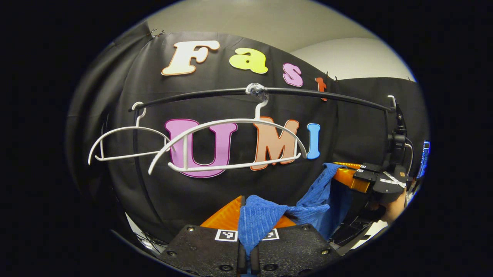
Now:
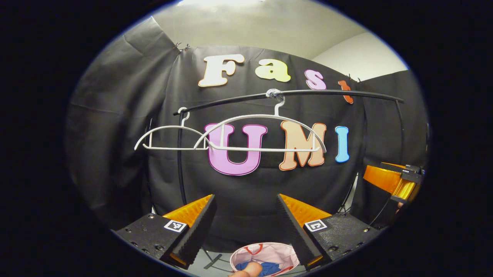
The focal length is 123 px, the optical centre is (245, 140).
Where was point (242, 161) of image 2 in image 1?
[209, 161]
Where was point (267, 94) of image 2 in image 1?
[247, 89]
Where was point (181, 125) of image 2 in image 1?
[137, 125]
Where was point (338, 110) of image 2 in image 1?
[312, 106]
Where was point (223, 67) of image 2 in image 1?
[193, 54]
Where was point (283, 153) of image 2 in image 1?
[254, 152]
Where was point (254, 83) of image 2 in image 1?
[225, 73]
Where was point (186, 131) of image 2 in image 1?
[143, 131]
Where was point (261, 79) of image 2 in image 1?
[234, 68]
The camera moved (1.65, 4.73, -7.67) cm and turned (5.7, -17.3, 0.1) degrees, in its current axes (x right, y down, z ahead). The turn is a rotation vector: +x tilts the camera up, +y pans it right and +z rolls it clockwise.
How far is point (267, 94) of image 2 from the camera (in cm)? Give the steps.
Same point in image 1: (247, 89)
Lens distortion: too large to triangulate
Depth ~ 31.1 cm
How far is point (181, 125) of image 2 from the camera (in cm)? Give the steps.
Same point in image 1: (137, 125)
Lens distortion: too large to triangulate
Depth ~ 44.2 cm
